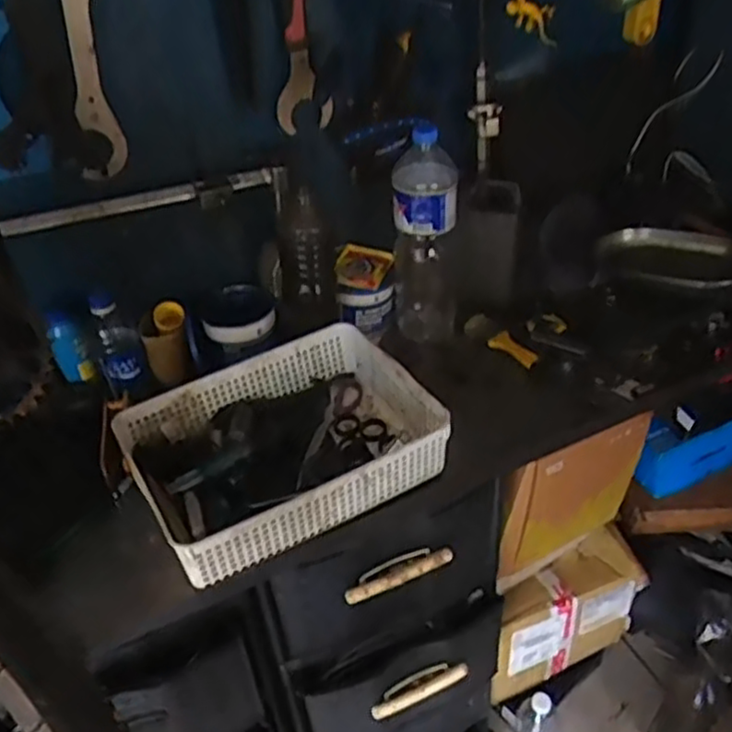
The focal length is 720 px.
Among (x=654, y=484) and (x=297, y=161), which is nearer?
(x=297, y=161)

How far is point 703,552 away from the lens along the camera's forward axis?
51.82 inches

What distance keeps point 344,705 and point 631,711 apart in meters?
0.782

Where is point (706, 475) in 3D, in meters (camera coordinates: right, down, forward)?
(0.600, 0.192, 1.269)

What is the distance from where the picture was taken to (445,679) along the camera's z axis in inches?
38.47

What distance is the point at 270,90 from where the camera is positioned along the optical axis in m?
0.908

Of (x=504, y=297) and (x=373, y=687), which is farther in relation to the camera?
(x=504, y=297)

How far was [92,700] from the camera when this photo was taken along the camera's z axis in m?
0.651

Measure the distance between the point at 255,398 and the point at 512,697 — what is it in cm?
80.2

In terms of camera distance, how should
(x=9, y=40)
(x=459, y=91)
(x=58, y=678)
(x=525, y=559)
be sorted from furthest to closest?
(x=525, y=559), (x=459, y=91), (x=9, y=40), (x=58, y=678)

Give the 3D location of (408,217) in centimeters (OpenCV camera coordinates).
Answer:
(5.6, -19.4, 94.0)

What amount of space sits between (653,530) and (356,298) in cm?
68.4

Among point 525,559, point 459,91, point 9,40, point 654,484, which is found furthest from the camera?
point 654,484

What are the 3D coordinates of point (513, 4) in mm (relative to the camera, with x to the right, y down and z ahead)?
(212, -521, 1038)

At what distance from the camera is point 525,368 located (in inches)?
39.39

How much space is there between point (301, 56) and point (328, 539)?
1.921ft

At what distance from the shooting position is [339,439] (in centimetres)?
90.6

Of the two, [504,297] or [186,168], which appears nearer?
[186,168]

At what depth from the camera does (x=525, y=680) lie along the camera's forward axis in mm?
1310

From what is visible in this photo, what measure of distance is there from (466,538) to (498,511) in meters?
0.055

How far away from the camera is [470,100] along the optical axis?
101.4 centimetres

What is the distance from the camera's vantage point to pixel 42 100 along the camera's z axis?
791 millimetres

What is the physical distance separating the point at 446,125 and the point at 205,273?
395mm
